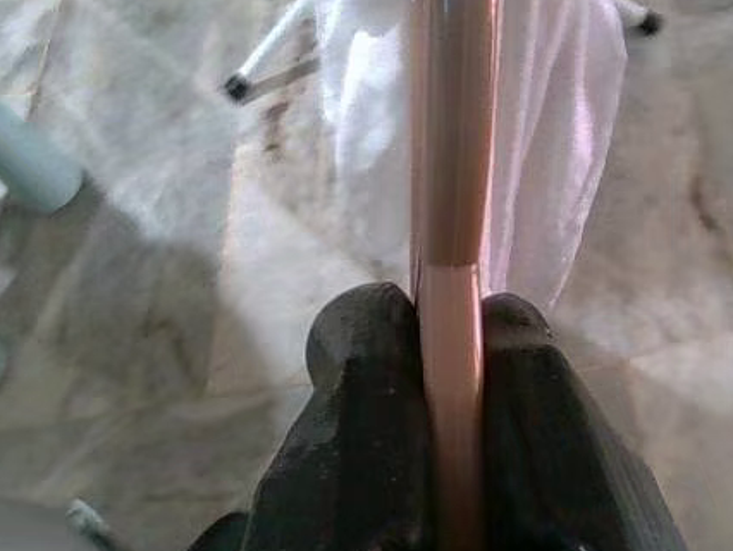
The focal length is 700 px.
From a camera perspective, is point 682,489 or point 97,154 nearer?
point 682,489

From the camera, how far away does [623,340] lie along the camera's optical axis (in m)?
0.787

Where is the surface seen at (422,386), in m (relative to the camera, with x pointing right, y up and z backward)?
(0.006, -0.011, -0.070)

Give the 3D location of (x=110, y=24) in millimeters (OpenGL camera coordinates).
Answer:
(-383, 377, -1111)

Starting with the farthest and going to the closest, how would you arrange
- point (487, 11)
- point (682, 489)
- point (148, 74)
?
1. point (148, 74)
2. point (682, 489)
3. point (487, 11)

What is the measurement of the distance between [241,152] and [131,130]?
167 millimetres

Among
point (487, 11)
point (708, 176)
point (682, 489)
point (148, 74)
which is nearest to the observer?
point (487, 11)

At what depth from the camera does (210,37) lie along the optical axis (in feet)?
3.522

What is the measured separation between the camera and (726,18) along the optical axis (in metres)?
0.973

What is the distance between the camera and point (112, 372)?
2.815 feet

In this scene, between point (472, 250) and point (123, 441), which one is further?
point (123, 441)

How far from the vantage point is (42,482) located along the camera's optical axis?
0.825 meters

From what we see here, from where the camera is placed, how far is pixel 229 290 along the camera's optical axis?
0.877 m

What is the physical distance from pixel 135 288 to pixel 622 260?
1.974 feet

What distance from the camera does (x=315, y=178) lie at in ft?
3.056

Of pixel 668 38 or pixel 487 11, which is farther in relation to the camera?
pixel 668 38

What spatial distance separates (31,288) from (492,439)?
3.142 feet

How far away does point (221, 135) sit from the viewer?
3.233ft

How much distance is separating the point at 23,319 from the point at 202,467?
30.9cm

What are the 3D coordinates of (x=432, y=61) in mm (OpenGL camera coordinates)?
(7, 21, -70)

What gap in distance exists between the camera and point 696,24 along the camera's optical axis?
973 millimetres

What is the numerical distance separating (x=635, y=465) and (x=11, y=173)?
3.117 ft

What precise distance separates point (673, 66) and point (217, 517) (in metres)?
0.824
